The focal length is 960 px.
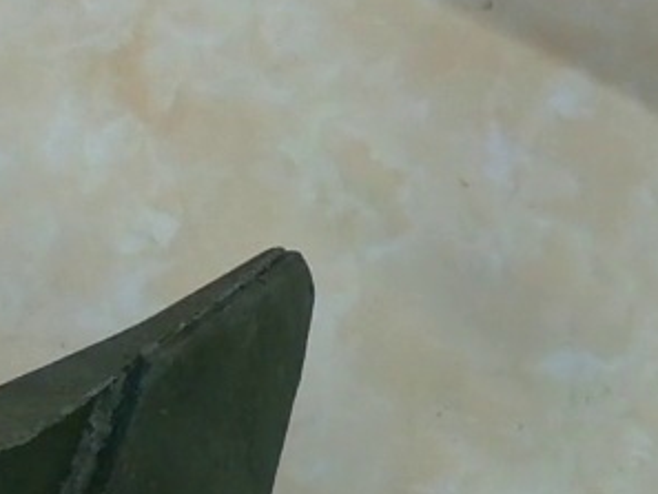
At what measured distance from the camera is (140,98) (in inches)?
13.59

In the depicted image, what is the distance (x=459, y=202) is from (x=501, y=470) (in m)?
0.085

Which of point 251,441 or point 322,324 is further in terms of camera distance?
point 322,324

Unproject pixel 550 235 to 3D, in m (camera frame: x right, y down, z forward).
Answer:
(0.071, -0.003, 0.304)

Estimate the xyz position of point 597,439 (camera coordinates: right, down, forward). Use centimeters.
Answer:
(8.2, 6.0, 29.0)

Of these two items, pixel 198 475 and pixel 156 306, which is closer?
pixel 198 475

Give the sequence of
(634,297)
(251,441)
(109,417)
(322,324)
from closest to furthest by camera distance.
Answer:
1. (109,417)
2. (251,441)
3. (634,297)
4. (322,324)

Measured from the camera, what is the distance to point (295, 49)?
33.6cm

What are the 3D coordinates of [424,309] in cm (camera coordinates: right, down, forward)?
(3.1, 2.0, 30.9)

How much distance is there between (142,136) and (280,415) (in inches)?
8.39

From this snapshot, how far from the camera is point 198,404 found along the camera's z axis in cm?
11.6

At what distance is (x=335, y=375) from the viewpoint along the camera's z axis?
1.026ft

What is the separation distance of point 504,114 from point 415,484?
12.0cm

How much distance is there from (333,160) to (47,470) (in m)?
0.243

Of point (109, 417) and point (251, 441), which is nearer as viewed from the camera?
point (109, 417)

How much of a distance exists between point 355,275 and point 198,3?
11.2 centimetres

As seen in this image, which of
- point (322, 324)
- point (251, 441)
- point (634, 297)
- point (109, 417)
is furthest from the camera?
point (322, 324)

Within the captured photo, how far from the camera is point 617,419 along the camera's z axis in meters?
0.289

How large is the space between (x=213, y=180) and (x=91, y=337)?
61 mm

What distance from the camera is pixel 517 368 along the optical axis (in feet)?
0.982

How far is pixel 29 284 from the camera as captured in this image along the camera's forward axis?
1.121 ft

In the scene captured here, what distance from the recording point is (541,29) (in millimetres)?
316

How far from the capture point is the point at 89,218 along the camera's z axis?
341 mm
